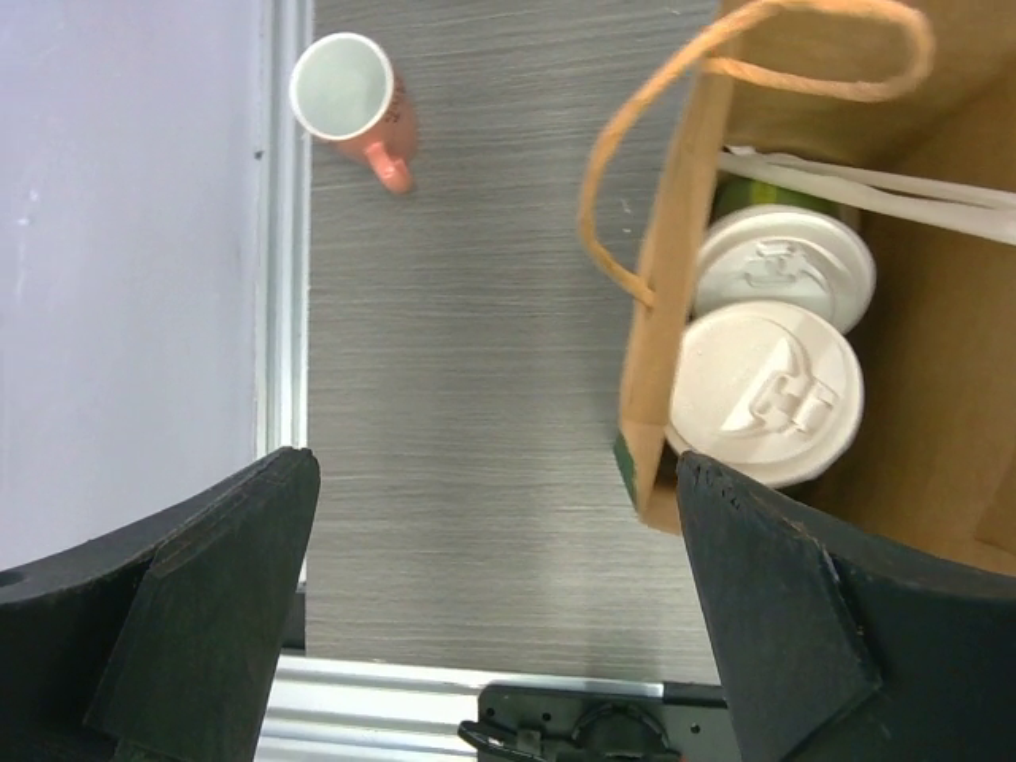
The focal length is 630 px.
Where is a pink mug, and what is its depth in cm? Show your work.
Position in the image: (346, 91)
Opposite edges: (337, 148), (393, 69)
Apparent size = sqrt((393 - 337)**2 + (148 - 69)**2) = 97 px
Real size ~ 6.0 cm
Depth = focal length * real size / apparent size = 630 * 6.0 / 97 = 39.0 cm
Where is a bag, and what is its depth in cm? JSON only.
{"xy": [929, 345], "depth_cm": 27.3}
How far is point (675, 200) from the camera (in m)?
0.189
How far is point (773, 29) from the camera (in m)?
0.258
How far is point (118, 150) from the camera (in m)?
0.389
